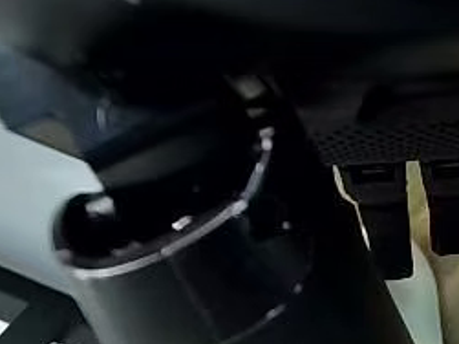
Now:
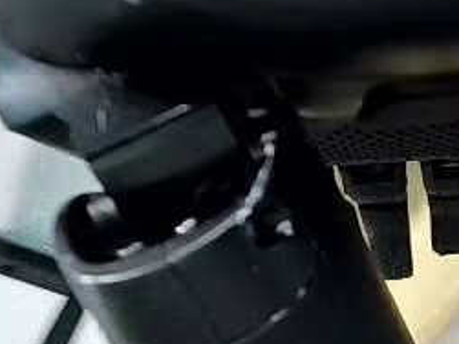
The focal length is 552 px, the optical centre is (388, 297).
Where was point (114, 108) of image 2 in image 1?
on the gripper
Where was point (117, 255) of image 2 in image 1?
on the gripper
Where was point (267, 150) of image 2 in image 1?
on the gripper
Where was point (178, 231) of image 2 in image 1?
on the gripper
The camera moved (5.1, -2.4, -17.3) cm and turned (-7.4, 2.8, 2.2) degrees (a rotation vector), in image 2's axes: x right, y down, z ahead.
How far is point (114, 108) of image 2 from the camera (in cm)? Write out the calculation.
In image 1: it moves with the camera, so can't triangulate
Depth by eye ≈ 5.4 cm
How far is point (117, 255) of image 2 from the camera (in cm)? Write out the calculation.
In image 1: it moves with the camera, so can't triangulate
Depth by eye ≈ 5.7 cm
